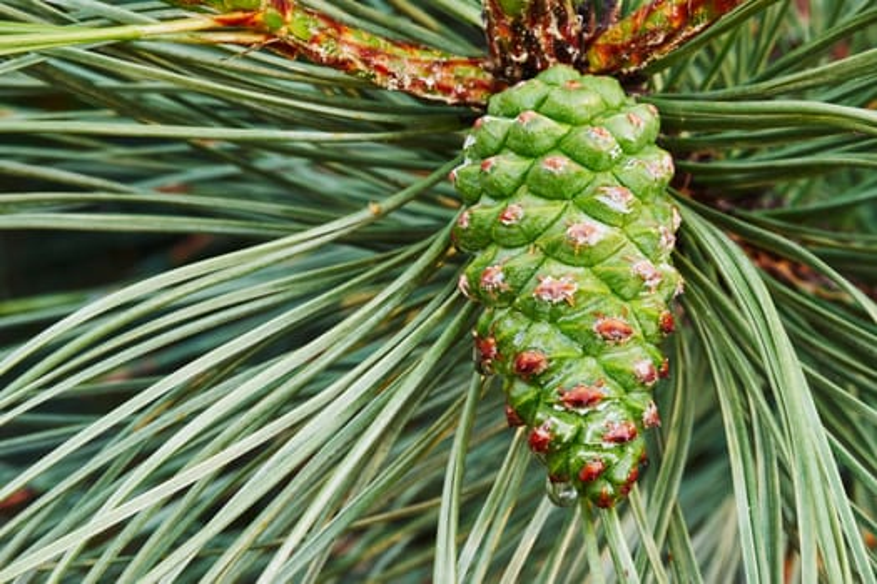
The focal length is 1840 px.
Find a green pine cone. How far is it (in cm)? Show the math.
Location: (570, 271)
Endpoints: (553, 67), (597, 504)
Size in the image = √((597 − 553)² + (504 − 67)²) = 439 px
Real size ≈ 7.7 cm
Distance = focal length × real size / size in the image = 1840 × 7.7 / 439 = 32.3 cm
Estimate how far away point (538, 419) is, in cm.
31.9
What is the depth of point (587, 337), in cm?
31.8
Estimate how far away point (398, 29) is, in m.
0.378
